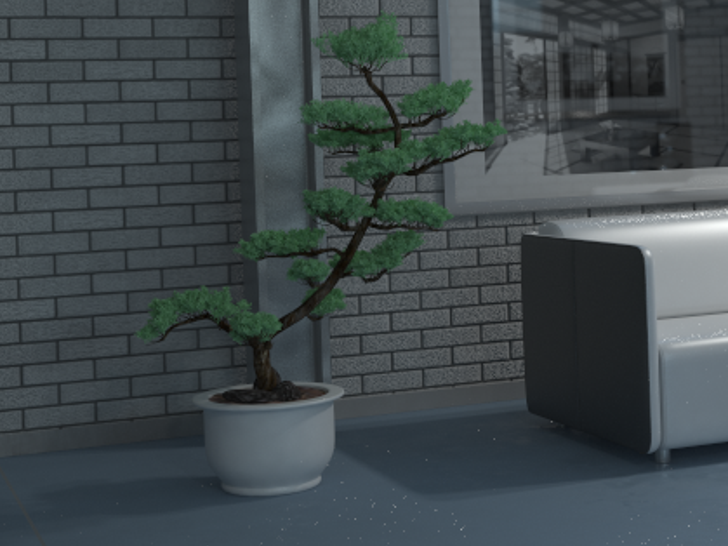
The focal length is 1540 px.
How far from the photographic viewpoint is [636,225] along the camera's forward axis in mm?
5174

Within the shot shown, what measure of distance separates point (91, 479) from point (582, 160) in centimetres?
221

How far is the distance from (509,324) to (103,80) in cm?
175

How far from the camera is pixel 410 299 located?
5.70 metres

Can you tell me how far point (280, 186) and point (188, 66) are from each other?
54 cm

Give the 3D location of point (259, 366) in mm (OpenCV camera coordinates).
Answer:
(-299, 266, 4569)

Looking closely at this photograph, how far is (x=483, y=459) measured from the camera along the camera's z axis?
4807 mm

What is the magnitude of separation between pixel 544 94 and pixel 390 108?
1.62 meters

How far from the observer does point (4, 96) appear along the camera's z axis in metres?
5.19

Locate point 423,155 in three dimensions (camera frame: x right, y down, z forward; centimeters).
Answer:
(17, -33, 430)

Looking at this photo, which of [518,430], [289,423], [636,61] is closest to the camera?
[289,423]

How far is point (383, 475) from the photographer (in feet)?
15.3

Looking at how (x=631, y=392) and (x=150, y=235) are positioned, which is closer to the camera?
(x=631, y=392)

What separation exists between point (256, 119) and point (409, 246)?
0.95 metres

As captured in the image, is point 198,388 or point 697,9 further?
point 697,9

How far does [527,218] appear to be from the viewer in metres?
5.83

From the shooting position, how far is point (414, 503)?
4.30m

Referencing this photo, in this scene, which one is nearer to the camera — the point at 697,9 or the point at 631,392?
the point at 631,392

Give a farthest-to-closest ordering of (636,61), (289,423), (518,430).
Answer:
(636,61) → (518,430) → (289,423)

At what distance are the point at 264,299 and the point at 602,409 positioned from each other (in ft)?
3.95

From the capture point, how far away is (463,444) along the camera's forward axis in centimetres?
506

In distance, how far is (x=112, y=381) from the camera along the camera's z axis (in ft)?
17.6

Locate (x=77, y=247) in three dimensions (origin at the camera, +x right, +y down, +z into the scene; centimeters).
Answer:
(-96, -9, 530)
